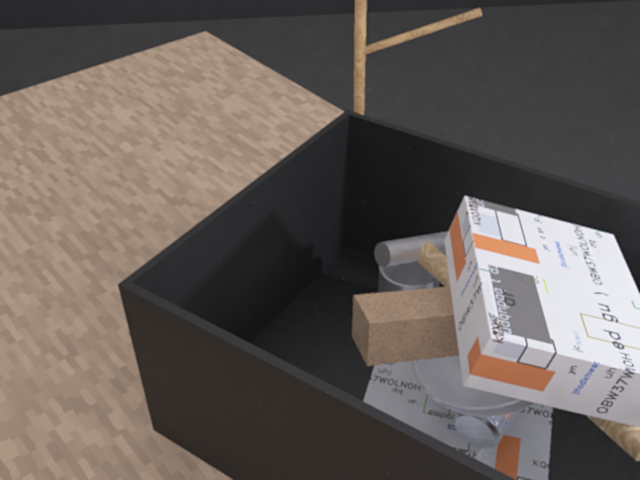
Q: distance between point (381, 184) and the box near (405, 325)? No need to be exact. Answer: Estimated: 31 centimeters.
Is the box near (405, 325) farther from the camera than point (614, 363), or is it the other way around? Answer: It would be the box near (405, 325).
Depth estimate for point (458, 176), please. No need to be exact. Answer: Point (458, 176) sits about 92 centimeters away.
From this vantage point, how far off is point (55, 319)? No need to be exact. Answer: 101 centimeters or so.
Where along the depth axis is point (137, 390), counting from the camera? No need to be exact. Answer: Roughly 91 centimeters from the viewpoint.
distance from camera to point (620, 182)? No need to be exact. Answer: Close to 232 centimeters.
